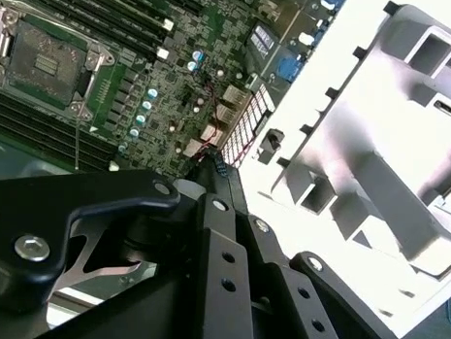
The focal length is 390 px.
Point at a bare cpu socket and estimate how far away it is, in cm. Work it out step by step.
Pixel: (44, 60)
Edge pixels: (13, 52), (79, 77)
Size in the image = √((79 - 13)² + (77 - 52)²) = 71 px
Physical size ≈ 5.8 cm
Depth = focal length · physical size / size in the image = 390 · 5.8 / 71 = 31.9 cm
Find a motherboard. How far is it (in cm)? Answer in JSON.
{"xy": [170, 81], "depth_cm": 33.1}
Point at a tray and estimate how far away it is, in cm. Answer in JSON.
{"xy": [395, 164], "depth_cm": 38.1}
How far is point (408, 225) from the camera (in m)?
0.288
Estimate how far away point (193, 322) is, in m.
0.074
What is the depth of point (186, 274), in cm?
9.4
